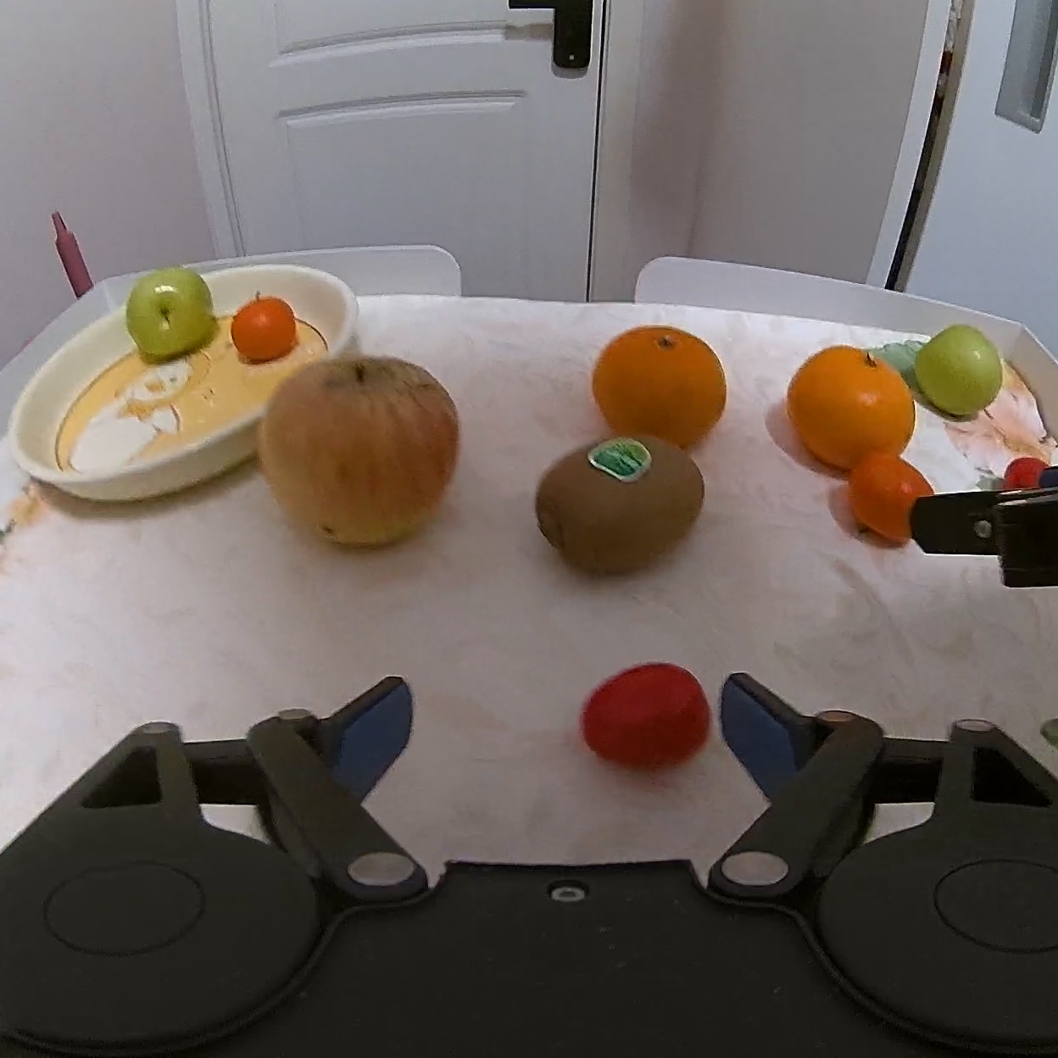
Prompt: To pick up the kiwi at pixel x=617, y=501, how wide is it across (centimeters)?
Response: I'd estimate 5.8 centimeters.

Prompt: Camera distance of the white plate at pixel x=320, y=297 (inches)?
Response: Estimated at 12.5 inches.

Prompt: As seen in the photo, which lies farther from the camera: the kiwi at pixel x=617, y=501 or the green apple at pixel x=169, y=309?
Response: That would be the green apple.

